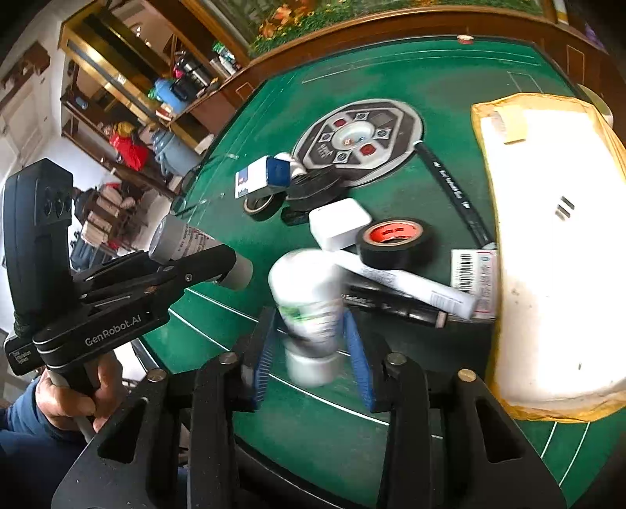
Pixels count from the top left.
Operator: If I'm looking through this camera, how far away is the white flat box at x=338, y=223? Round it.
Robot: 21 centimeters.
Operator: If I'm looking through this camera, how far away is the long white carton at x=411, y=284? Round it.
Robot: 15 centimeters.
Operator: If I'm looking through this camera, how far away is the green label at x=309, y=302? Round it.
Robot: 11 centimeters.
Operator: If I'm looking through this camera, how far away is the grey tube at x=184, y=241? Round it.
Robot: 14 centimeters.
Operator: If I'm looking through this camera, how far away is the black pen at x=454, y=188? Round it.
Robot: 18 centimeters.
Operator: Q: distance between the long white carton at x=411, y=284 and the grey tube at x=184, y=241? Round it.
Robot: 15 centimeters.
